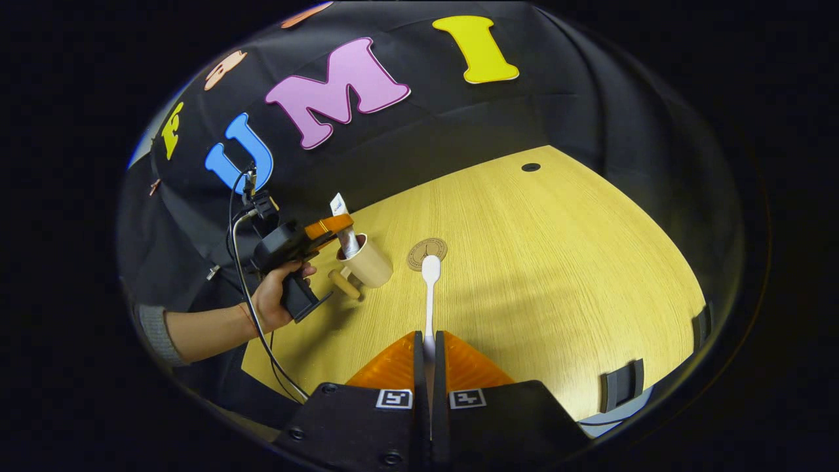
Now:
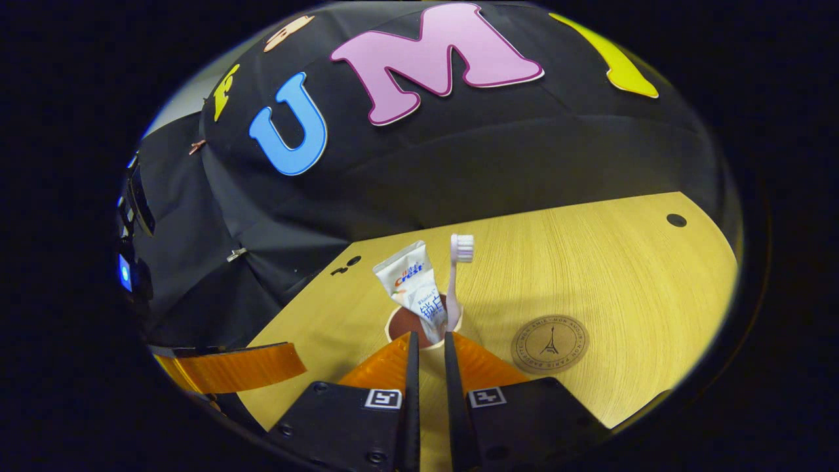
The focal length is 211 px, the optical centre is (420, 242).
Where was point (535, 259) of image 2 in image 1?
[421, 214]
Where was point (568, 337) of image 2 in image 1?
[438, 247]
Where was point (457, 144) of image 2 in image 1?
[360, 152]
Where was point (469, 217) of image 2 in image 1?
[381, 197]
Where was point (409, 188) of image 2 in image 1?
[335, 186]
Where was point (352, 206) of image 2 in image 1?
[298, 207]
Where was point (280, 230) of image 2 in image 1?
[244, 240]
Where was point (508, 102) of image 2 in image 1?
[389, 119]
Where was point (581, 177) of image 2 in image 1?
[451, 155]
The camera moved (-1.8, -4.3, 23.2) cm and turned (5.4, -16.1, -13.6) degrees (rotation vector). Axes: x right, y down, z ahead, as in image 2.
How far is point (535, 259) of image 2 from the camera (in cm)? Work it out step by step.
Same point in image 1: (421, 214)
Lens distortion: too large to triangulate
Depth ≈ 30.8 cm
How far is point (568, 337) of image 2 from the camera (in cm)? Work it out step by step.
Same point in image 1: (438, 247)
Lens distortion: too large to triangulate
Depth ≈ 16.4 cm
